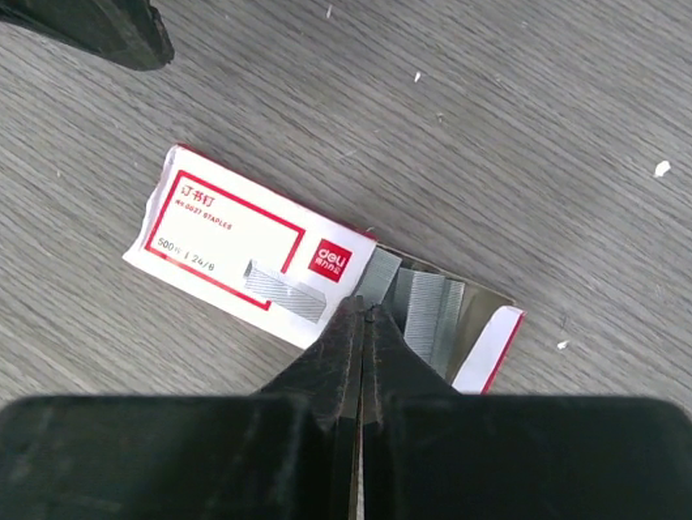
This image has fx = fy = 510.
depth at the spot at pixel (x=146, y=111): 6.6 inches
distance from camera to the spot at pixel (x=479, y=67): 6.1 inches
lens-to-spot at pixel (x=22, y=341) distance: 6.8 inches
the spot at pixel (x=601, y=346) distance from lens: 6.1 inches
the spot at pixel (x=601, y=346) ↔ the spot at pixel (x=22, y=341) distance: 7.4 inches
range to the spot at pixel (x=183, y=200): 6.3 inches
